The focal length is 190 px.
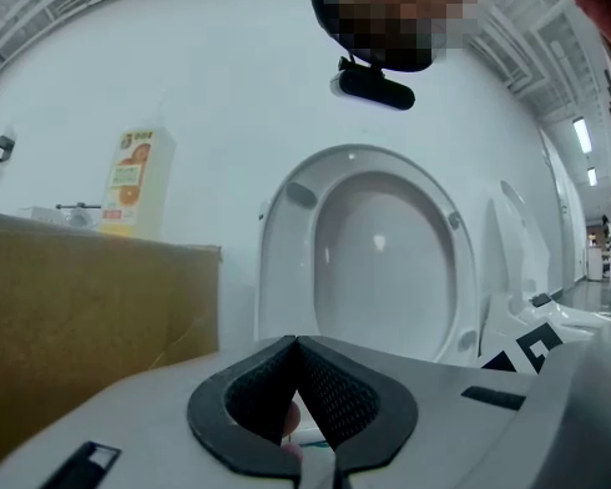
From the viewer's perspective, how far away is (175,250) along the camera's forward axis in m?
0.189

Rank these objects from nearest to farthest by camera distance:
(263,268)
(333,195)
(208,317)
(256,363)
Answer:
(256,363) → (263,268) → (333,195) → (208,317)

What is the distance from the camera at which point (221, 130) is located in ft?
1.441

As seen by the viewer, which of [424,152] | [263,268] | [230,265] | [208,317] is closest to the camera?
[263,268]

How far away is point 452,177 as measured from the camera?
0.613 metres

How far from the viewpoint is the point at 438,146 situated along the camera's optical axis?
2.013 feet

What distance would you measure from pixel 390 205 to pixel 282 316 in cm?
22.0

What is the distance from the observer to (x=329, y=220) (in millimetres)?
239

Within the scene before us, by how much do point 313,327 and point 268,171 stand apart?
39.4cm

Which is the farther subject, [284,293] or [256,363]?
[284,293]

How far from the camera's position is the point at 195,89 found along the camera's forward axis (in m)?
0.431

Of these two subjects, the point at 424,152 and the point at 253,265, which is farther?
the point at 424,152

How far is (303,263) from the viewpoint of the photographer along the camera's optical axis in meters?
0.213

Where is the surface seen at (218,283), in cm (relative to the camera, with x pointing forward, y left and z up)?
(40.1, 19.8, -9.1)

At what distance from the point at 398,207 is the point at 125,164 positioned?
438mm

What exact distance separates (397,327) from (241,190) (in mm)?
429

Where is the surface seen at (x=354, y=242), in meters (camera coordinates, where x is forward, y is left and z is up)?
(0.248, -0.066, 0.003)

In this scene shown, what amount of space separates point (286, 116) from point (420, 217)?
454mm

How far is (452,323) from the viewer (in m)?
0.244

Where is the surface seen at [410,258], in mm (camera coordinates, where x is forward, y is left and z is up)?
(262, -156, -21)

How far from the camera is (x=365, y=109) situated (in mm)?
551

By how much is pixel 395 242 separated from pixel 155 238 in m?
0.382

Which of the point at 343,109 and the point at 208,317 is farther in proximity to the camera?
the point at 343,109
